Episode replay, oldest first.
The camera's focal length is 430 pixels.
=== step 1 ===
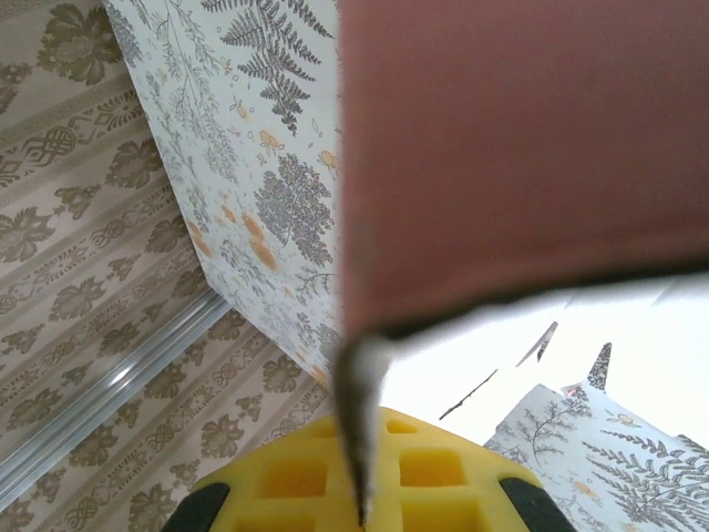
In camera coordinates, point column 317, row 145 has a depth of 0.270 meters.
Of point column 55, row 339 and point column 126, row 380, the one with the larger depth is point column 126, row 380.
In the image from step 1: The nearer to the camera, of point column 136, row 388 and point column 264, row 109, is point column 264, row 109.
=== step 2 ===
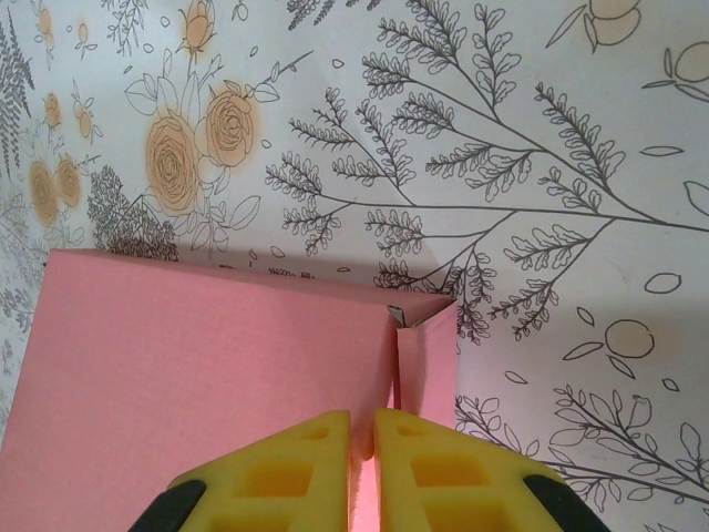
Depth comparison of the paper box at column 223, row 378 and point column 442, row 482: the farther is the paper box at column 223, row 378.
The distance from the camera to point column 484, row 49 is 0.099 meters.
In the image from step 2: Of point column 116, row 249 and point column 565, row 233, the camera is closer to point column 565, row 233.
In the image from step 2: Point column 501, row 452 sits 0.070 meters from the camera.
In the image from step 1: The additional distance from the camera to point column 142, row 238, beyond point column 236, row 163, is 0.201 meters.
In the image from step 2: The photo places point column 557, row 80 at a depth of 0.092 meters.
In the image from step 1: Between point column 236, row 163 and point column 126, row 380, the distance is 0.514 meters.
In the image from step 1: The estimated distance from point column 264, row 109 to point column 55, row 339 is 0.464 meters.
